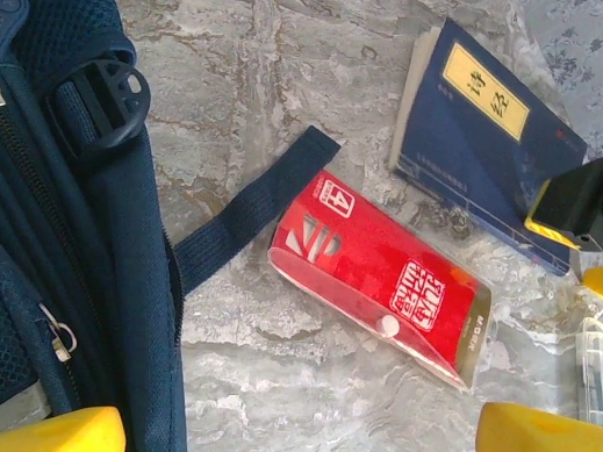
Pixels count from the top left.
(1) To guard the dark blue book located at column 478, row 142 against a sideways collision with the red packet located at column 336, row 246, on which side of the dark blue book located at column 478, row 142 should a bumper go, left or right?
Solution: left
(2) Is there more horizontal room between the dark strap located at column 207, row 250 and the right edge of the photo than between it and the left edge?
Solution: yes
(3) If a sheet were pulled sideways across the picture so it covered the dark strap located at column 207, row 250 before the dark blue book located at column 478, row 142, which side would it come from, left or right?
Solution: left
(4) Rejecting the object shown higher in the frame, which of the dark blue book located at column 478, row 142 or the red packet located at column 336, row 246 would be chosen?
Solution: the red packet
